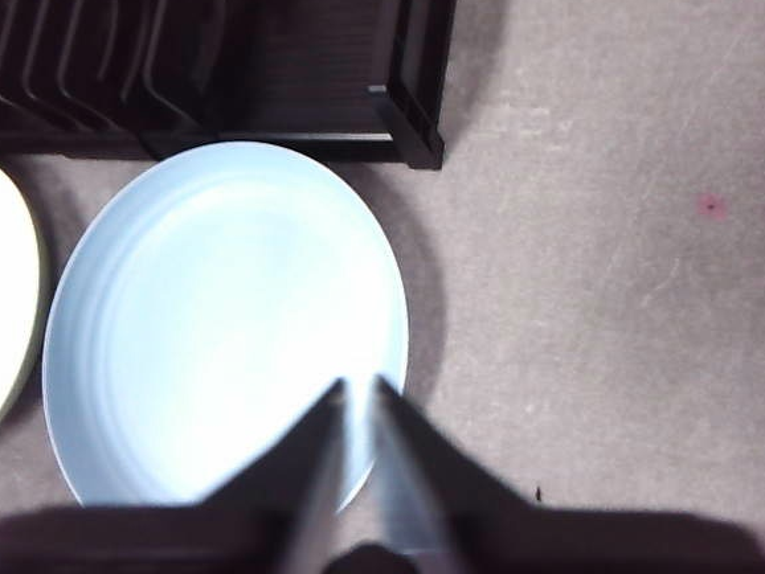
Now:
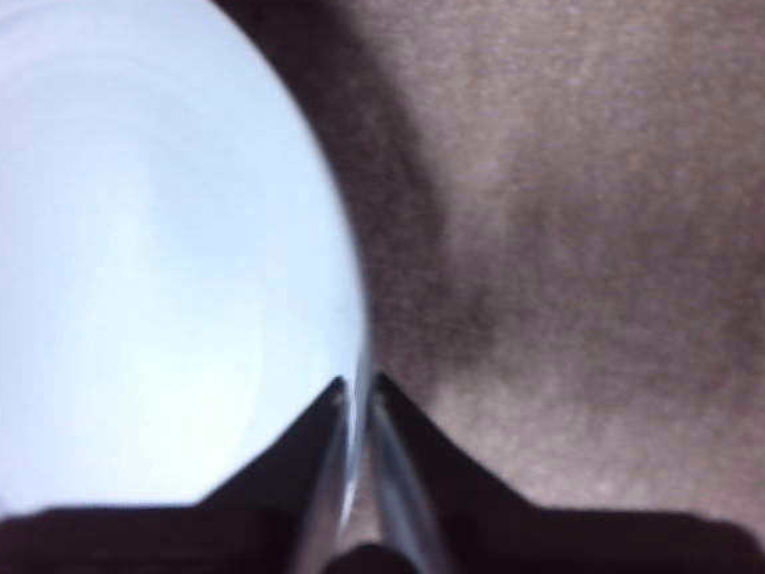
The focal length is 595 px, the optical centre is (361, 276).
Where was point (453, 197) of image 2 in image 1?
[445, 265]
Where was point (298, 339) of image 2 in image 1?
[363, 343]
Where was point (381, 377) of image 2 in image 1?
on the gripper
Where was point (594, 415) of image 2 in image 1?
[521, 369]
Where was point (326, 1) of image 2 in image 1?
[381, 177]
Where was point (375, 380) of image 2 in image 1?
on the gripper
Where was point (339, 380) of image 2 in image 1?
on the gripper
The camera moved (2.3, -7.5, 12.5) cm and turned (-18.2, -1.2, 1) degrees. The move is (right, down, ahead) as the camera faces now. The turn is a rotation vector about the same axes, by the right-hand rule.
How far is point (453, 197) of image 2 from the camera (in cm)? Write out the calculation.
In image 1: (445, 265)
Lens distortion: small
Without the rotation = (445, 265) rotated by (18.2, 1.2, -1) degrees = (461, 66)
Shift in y = 66 − 197 = -131 px
Pixels from centre = 66 − 276 = -210 px
Depth = (focal length × move down − pixels from centre × move ahead) ÷ shift = (595 × (-7.5) − (-210) × 12.5) ÷ (-131) = (-4462.5 − (-2625)) ÷ (-131) = -1837.5 ÷ (-131) = 14.0 cm
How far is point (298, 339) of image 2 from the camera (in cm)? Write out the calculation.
In image 1: (363, 343)
Lens distortion: small
Without the rotation = (363, 343) rotated by (18.2, 1.2, -1) degrees = (375, 152)
Shift in y = 152 − 339 = -187 px
Pixels from centre = 152 − 276 = -124 px
Depth = (focal length × move down − pixels from centre × move ahead) ÷ shift = (595 × (-7.5) − (-124) × 12.5) ÷ (-187) = (-4462.5 − (-1550)) ÷ (-187) = -2912.5 ÷ (-187) = 15.6 cm
